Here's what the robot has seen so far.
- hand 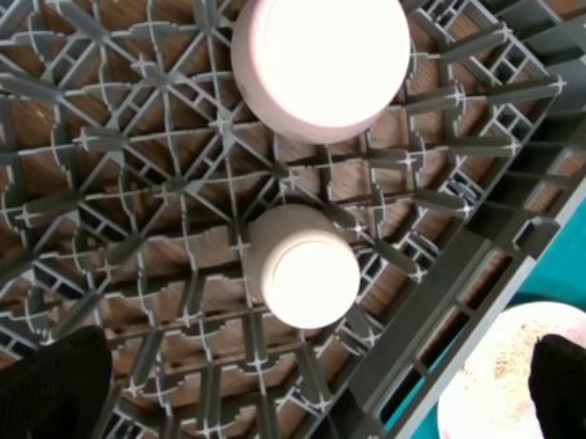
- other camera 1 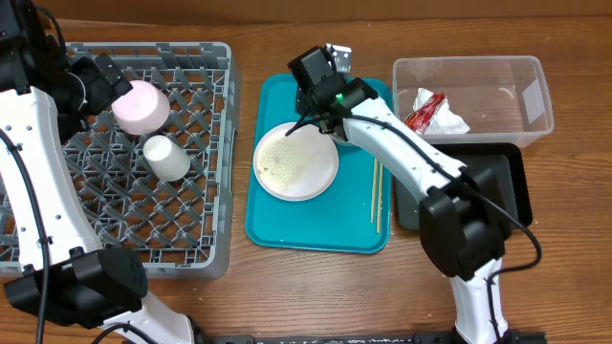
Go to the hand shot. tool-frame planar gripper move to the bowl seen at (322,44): 0.000 m to the right / 0.039 m up
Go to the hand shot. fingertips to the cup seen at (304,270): 0.147 m
